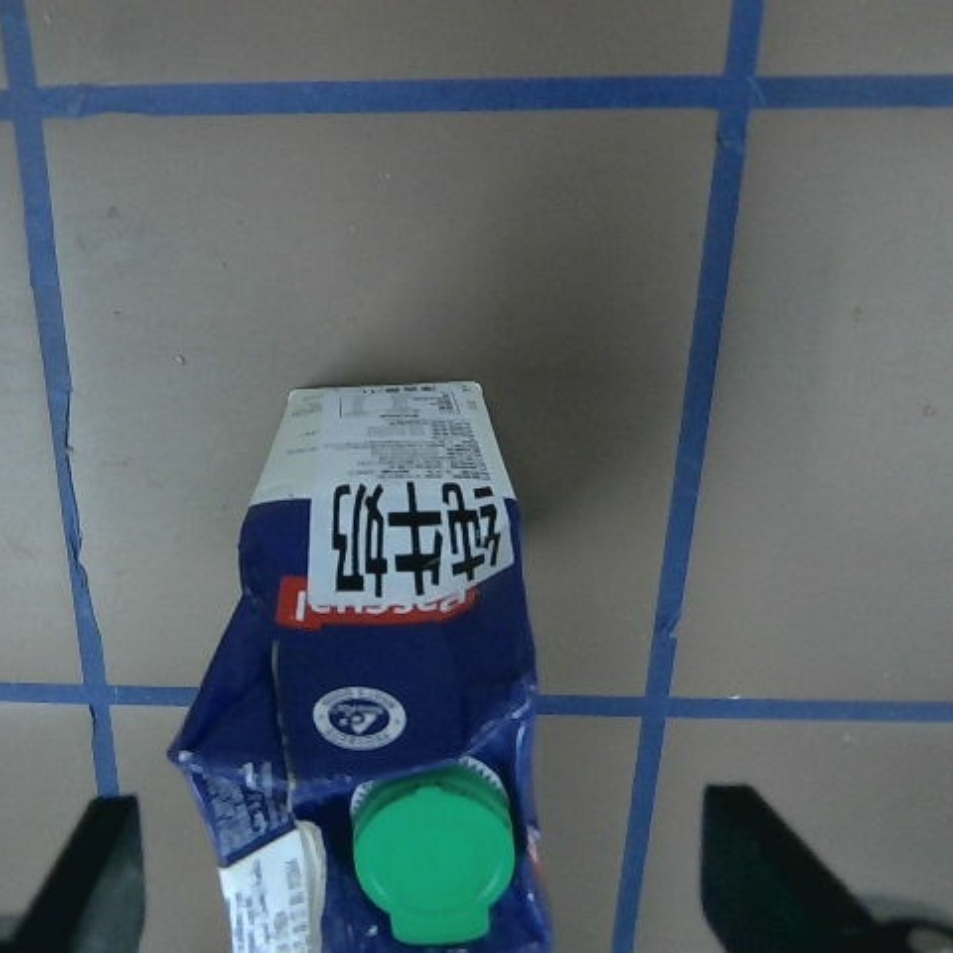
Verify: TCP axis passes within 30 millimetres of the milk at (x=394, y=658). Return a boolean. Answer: true
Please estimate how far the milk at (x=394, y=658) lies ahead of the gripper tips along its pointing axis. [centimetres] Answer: 3.6 centimetres
